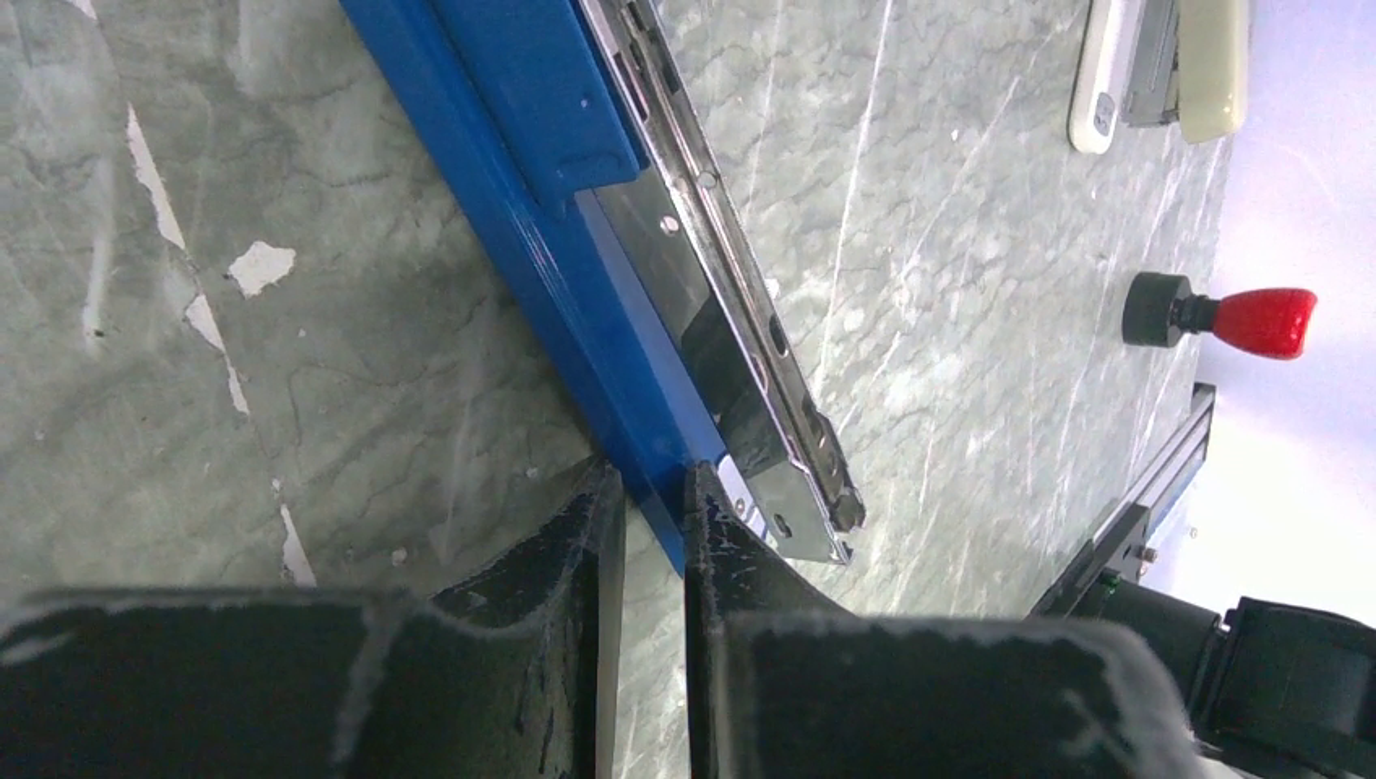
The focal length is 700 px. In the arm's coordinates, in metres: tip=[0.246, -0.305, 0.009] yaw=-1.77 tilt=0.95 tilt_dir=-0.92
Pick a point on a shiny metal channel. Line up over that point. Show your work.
Shiny metal channel: pixel (763, 348)
Going straight down, the gripper lands at: (626, 463)
Gap right in the picture ≈ 0.007 m
Gap up in the picture ≈ 0.029 m
Picture right, in the arm's axes = (cos(yaw), sin(yaw)) = (cos(-1.77), sin(-1.77)) = (-0.198, -0.980)
Picture up, in the arm's axes = (-sin(yaw), cos(yaw)) = (0.980, -0.198)
Move = gap right × picture right + gap up × picture up = 0.007 × (-0.198, -0.980) + 0.029 × (0.980, -0.198) = (0.027, -0.013) m
New position = tip + move = (0.246, -0.305) + (0.027, -0.013) = (0.273, -0.318) m
Distance to move = √(0.027² + (-0.013)²) = 0.030 m
Lined up before the move (within 0.02 m)? 0.030 ≥ 0.02, so no
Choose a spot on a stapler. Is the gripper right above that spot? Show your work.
Stapler: pixel (554, 114)
Going straight down, the gripper lands at: (626, 463)
Gap right in the picture ≈ -0.032 m
Gap up in the picture ≈ 0.067 m
Picture right, in the arm's axes = (cos(yaw), sin(yaw)) = (cos(-1.77), sin(-1.77)) = (-0.198, -0.980)
Picture up, in the arm's axes = (-sin(yaw), cos(yaw)) = (0.980, -0.198)
Move = gap right × picture right + gap up × picture up = -0.032 × (-0.198, -0.980) + 0.067 × (0.980, -0.198) = (0.072, 0.018) m
New position = tip + move = (0.246, -0.305) + (0.072, 0.018) = (0.318, -0.287) m
Distance to move = √(0.072² + 0.018²) = 0.074 m
Lined up (within 0.02 m)? 0.074 ≥ 0.02, so no
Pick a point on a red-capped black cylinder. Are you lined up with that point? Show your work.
Red-capped black cylinder: pixel (1222, 318)
Going straight down, the gripper lands at: (626, 463)
Gap right in the picture ≈ 0.353 m
Gap up in the picture ≈ 0.009 m
Picture right, in the arm's axes = (cos(yaw), sin(yaw)) = (cos(-1.77), sin(-1.77)) = (-0.198, -0.980)
Picture up, in the arm's axes = (-sin(yaw), cos(yaw)) = (0.980, -0.198)
Move = gap right × picture right + gap up × picture up = 0.353 × (-0.198, -0.980) + 0.009 × (0.980, -0.198) = (-0.061, -0.348) m
New position = tip + move = (0.246, -0.305) + (-0.061, -0.348) = (0.185, -0.653) m
Distance to move = √((-0.061)² + (-0.348)²) = 0.353 m
Lined up (within 0.02 m)? 0.353 ≥ 0.02, so no
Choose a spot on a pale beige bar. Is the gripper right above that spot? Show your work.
Pale beige bar: pixel (1214, 67)
Going straight down, the gripper lands at: (626, 463)
Gap right in the picture ≈ 0.226 m
Gap up in the picture ≈ 0.109 m
Picture right, in the arm's axes = (cos(yaw), sin(yaw)) = (cos(-1.77), sin(-1.77)) = (-0.198, -0.980)
Picture up, in the arm's axes = (-sin(yaw), cos(yaw)) = (0.980, -0.198)
Move = gap right × picture right + gap up × picture up = 0.226 × (-0.198, -0.980) + 0.109 × (0.980, -0.198) = (0.062, -0.243) m
New position = tip + move = (0.246, -0.305) + (0.062, -0.243) = (0.308, -0.548) m
Distance to move = √(0.062² + (-0.243)²) = 0.251 m
Lined up (within 0.02 m)? 0.251 ≥ 0.02, so no
